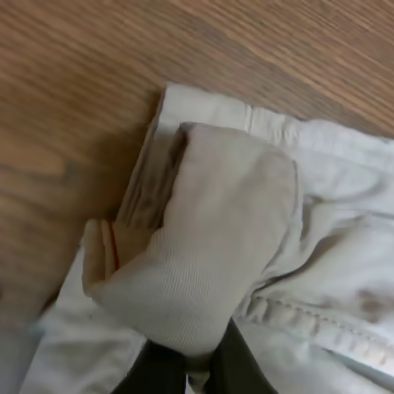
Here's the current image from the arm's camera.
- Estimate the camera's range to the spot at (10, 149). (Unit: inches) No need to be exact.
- 6 inches
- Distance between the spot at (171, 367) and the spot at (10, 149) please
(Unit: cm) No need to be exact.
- 14 centimetres
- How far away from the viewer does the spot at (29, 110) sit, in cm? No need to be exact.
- 16 centimetres
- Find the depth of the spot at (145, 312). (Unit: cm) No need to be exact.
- 8 centimetres
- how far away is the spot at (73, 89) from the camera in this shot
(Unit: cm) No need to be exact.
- 16 centimetres
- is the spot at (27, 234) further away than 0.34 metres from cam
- no
